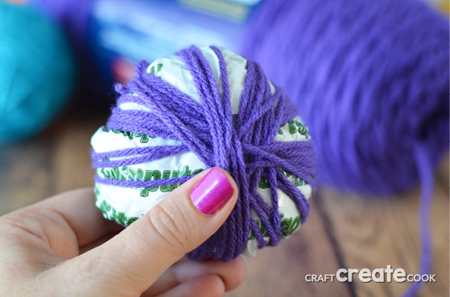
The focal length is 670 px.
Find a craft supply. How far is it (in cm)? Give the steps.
Pixel: (203, 137)
Edge pixels: (112, 112), (311, 185)
Span in pixels = sqrt((311 - 112)^2 + (185 - 112)^2) = 212 px
Physical span: about 7.3 cm
Distance = focal length * physical span / span in pixels = 670 * 7.3 / 212 = 23.1 cm
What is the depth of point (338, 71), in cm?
32.9
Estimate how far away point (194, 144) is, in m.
0.223
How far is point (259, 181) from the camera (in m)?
0.231
